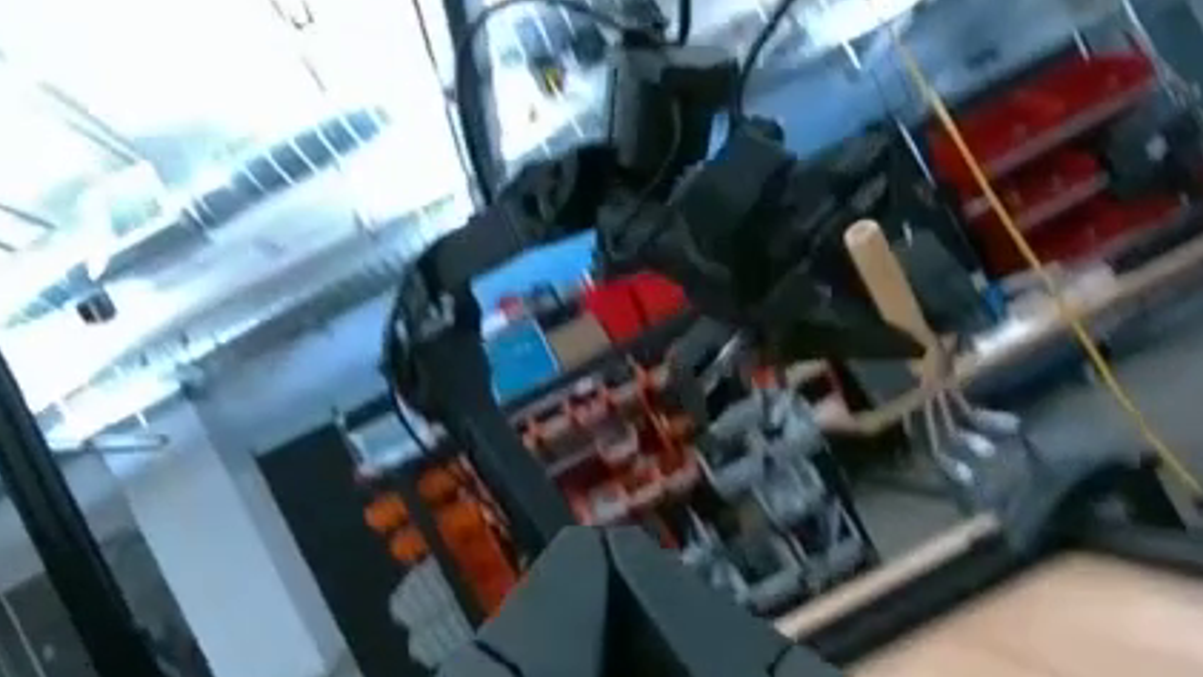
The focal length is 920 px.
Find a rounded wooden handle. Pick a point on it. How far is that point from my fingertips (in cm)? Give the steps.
Where the fingertips would meet: at (594, 562), depth ≈ 10.9 cm
Rounded wooden handle: at (864, 241), depth ≈ 47.8 cm
Forward = object depth - fingertip depth = 47.8 - 10.9 = 36.9 cm
Right of the fingertips ≈ 17.7 cm
Down from the fingertips ≈ -10.5 cm
Distance = √(forward² + right² + down²) = √(36.9² + 17.7² + (-10.5)²) = 42.3 cm
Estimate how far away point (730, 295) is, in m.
0.500
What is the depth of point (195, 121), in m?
4.279
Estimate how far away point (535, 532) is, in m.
0.791
